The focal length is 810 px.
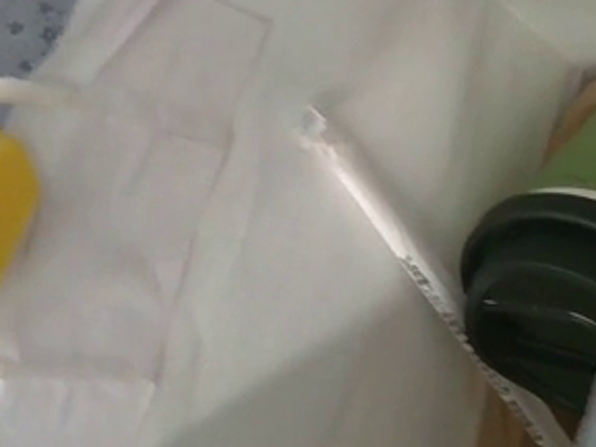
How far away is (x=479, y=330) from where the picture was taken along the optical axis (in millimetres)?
260

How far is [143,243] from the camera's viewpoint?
0.200 meters

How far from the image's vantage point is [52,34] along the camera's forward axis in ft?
2.411

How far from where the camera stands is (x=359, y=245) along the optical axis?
0.248m

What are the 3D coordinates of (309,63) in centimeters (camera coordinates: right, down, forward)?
(0.3, -4.4, 22.2)

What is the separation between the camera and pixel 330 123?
0.232 m

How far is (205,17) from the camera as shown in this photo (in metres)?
0.195

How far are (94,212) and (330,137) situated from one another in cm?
7.3

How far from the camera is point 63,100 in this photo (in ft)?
0.583

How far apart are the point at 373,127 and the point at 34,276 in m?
0.108

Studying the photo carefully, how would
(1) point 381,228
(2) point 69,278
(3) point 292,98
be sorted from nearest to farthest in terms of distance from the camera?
1. (2) point 69,278
2. (3) point 292,98
3. (1) point 381,228

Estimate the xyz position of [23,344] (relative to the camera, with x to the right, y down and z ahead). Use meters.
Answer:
(-0.059, 0.026, 0.184)

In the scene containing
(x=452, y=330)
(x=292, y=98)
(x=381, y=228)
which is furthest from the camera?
(x=452, y=330)

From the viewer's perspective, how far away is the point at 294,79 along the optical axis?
220mm

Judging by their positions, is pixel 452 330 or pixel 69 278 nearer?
pixel 69 278

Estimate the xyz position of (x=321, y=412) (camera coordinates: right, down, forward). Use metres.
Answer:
(0.008, 0.058, 0.249)

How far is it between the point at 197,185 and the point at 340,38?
60mm

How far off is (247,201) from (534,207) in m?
0.086

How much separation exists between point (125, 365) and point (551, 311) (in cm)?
12.3

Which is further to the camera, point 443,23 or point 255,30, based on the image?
point 443,23

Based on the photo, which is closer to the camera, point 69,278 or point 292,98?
point 69,278

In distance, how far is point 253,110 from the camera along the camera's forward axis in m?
0.213
